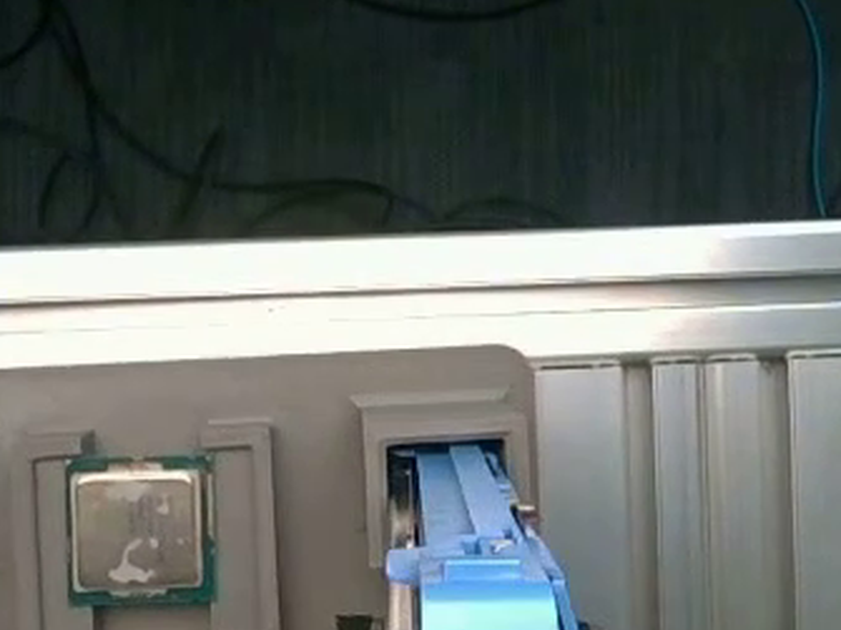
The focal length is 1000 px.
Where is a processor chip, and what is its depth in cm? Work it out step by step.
Pixel: (136, 508)
Endpoints: (140, 460), (140, 603)
Span in the image = 603 - 460 = 143 px
Real span ~ 3.7 cm
Depth = focal length * real span / span in the image = 1000 * 3.7 / 143 = 25.9 cm
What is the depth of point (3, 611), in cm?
26.0
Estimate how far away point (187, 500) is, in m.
0.252
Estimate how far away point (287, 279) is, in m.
0.273
